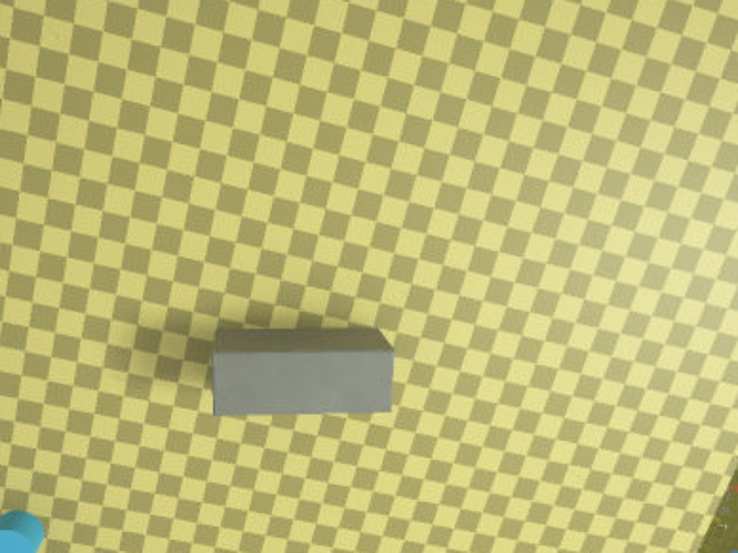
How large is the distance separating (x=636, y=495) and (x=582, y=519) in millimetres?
40

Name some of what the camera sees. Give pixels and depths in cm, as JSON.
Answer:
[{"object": "cylinder", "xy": [12, 542], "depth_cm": 37.2}, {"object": "block", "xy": [301, 371], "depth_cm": 35.8}]

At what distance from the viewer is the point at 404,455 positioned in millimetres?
434

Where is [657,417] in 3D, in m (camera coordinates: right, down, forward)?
(0.190, 0.096, 0.461)

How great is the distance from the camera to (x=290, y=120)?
0.383m

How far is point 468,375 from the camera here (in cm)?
43.1

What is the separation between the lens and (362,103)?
389 millimetres

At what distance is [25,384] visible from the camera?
380 millimetres

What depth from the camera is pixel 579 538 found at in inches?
18.46

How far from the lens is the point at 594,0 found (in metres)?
0.403

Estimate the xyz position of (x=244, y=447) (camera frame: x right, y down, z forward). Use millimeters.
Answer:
(-81, 111, 413)

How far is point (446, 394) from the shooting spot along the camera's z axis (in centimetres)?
43.1
